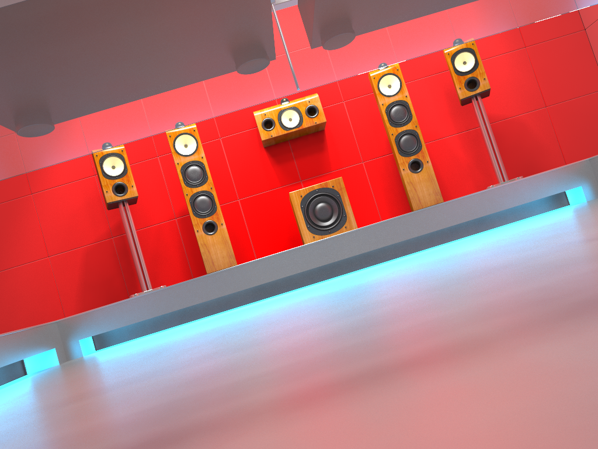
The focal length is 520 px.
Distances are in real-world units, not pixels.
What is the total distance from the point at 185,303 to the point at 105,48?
2.64m

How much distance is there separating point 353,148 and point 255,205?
2.87 ft

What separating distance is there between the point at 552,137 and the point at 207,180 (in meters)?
2.68

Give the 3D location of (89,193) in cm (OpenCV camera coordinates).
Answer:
(-160, -23, 396)

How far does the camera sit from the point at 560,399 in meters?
0.42

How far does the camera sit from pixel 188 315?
331cm

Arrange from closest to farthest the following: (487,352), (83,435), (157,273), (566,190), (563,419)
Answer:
1. (563,419)
2. (487,352)
3. (83,435)
4. (566,190)
5. (157,273)

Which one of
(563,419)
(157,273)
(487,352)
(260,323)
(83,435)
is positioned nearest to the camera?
(563,419)

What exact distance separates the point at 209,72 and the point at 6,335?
2357 mm

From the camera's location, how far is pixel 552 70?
406 centimetres

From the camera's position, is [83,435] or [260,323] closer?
[83,435]

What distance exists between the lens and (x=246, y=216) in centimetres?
396

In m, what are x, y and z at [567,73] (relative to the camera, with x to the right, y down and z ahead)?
(2.11, -1.18, 4.06)

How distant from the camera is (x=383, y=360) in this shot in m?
0.73

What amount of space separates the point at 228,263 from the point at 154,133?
246 cm

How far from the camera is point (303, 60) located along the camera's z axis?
2.75ft

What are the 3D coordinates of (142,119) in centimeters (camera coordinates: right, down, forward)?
(-27, -18, 88)

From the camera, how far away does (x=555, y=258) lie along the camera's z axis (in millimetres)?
1196

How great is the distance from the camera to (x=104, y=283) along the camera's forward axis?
3.91 metres

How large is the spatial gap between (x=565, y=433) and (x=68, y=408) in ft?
3.66

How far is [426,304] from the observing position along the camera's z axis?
111 centimetres

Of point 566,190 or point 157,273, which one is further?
point 157,273

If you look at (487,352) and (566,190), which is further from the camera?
(566,190)
